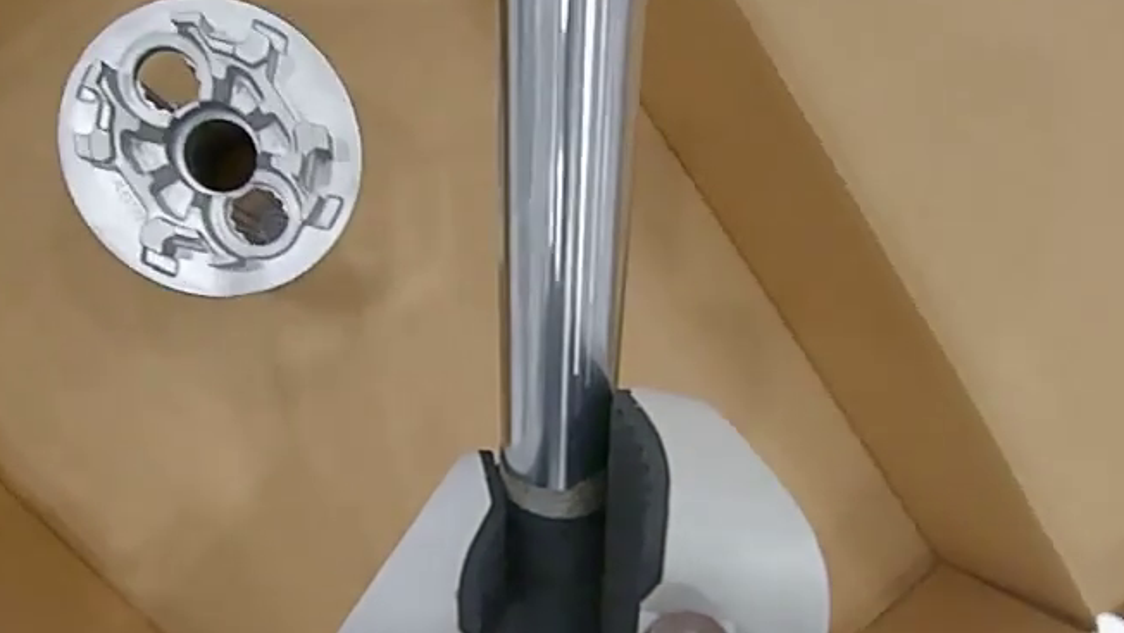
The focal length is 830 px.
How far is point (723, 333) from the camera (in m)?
0.246
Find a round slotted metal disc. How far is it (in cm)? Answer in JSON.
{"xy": [209, 131], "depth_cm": 15.8}
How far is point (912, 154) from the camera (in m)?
0.171
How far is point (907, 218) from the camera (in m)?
0.176
